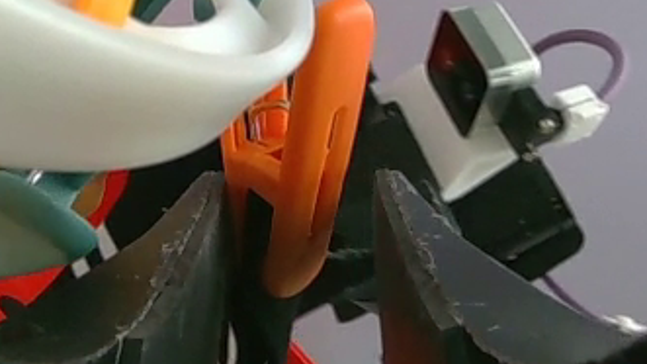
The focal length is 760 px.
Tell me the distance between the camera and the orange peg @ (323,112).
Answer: 11.3 cm
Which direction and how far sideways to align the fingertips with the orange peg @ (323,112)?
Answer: right: 0.4 cm
